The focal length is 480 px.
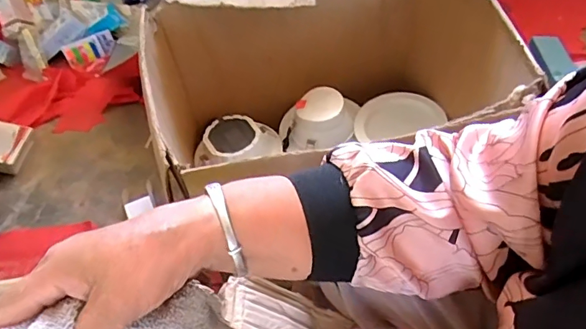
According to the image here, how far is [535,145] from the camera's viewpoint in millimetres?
256

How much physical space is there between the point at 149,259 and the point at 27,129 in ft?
3.608

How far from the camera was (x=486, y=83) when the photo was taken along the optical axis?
39.53 inches

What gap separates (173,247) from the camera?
27.5 centimetres

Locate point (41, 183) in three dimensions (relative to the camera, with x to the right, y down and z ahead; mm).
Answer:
(-565, 44, 1109)

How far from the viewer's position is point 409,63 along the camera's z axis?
3.391 feet

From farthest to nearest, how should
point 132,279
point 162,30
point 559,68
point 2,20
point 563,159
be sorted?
point 2,20 → point 559,68 → point 162,30 → point 132,279 → point 563,159

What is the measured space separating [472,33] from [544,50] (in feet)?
1.122

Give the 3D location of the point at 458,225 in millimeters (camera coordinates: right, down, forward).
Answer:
(109, 40, 309)

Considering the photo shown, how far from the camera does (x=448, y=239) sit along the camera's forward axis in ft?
1.023

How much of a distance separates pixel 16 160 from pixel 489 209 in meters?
1.150

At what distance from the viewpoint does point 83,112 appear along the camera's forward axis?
1.242 metres

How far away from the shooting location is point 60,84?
1.311 m

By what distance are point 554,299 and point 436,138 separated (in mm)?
149

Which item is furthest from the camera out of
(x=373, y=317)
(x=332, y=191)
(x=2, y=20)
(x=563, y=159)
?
(x=2, y=20)

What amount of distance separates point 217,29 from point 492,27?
522 mm

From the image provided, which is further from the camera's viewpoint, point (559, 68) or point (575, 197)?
point (559, 68)

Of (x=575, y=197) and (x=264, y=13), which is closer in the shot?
(x=575, y=197)

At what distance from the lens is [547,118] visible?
256mm

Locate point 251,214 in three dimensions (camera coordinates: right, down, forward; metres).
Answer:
(-0.026, 0.031, 0.296)

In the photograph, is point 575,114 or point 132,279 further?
point 132,279

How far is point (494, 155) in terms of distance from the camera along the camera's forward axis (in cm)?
28.7

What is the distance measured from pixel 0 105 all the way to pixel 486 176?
1.335m
